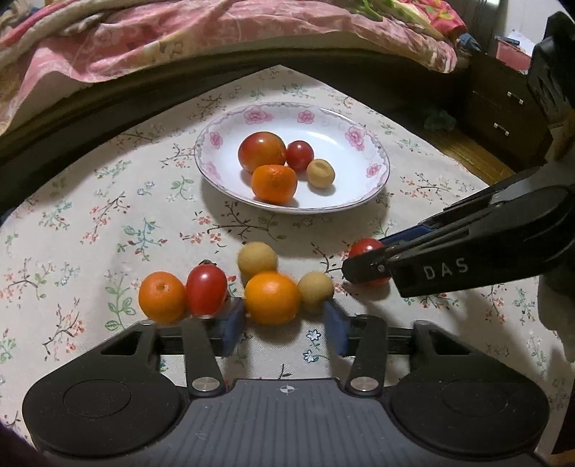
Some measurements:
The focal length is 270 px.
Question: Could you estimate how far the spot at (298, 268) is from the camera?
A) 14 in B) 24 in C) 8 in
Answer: C)

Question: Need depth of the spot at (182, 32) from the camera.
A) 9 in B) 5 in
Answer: A)

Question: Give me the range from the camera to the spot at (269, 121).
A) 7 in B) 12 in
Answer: B)

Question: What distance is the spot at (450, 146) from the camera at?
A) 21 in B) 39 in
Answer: B)

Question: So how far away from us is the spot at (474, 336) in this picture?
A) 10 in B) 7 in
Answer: B)

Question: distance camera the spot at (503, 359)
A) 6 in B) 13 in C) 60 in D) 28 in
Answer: A)

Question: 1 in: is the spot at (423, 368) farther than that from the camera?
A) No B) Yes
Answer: B)

